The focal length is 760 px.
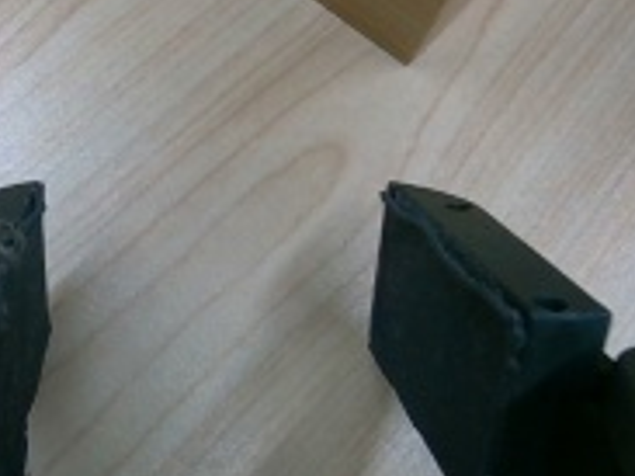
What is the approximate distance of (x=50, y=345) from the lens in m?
0.101

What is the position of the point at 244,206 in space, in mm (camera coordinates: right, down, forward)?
(-12, -5, 116)

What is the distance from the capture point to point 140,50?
0.402 ft

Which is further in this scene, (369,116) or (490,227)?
(369,116)

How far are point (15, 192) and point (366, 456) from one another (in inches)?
2.34

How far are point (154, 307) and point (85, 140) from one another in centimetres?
2.9

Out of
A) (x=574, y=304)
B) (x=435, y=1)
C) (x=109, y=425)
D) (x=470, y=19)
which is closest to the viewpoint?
(x=574, y=304)

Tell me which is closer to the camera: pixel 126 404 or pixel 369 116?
pixel 126 404

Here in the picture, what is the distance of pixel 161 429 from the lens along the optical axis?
0.101 metres

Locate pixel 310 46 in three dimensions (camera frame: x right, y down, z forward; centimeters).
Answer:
(-0.2, -3.2, 13.1)

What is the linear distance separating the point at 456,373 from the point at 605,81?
0.261ft

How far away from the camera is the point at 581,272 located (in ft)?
0.414

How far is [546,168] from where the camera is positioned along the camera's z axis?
0.133 meters

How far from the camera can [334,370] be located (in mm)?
110

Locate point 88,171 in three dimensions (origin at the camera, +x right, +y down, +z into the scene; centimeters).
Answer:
(-3.5, -1.0, 11.2)

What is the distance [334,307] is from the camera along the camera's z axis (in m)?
0.114

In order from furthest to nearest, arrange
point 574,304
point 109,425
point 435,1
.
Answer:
point 435,1
point 109,425
point 574,304

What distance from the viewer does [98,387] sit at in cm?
10.1

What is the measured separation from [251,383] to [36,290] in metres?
0.035

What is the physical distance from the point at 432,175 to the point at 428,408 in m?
0.047

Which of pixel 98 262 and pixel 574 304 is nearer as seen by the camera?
pixel 574 304

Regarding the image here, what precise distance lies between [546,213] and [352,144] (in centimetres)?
3.3

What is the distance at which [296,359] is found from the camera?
0.110 m
